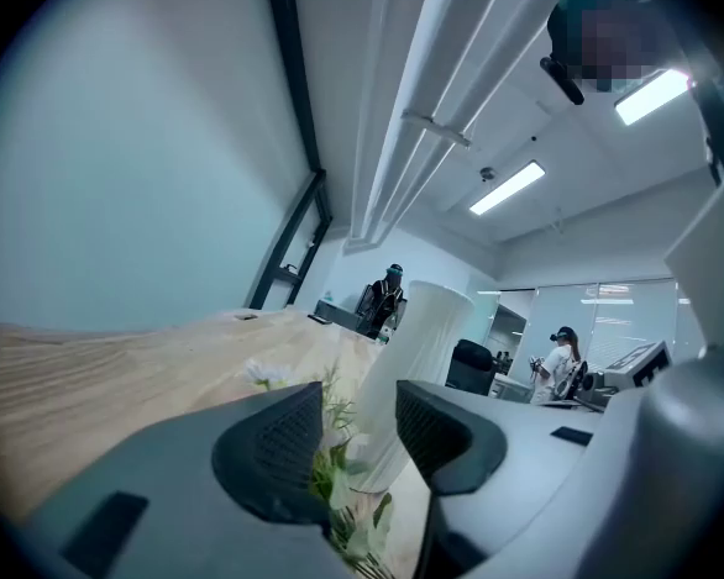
<question>I'm wondering how far the surface at (260, 154) is from the surface at (232, 143). In feet, please.</question>
<answer>0.7 ft.</answer>
<question>In terms of distance from the camera, does the surface at (260, 154) exceed the surface at (425, 296)? Answer yes or no.</question>
<answer>Yes.</answer>
<question>Give me the depth of the surface at (232, 143). In feet, please.</question>
<answer>1.8 ft.</answer>
<question>Estimate how far from the lens the surface at (442, 224) is. In feet, please.</question>
<answer>11.7 ft.</answer>
<question>which one closer to camera, the surface at (332, 225) or the surface at (442, 215)?</question>
<answer>The surface at (332, 225).</answer>
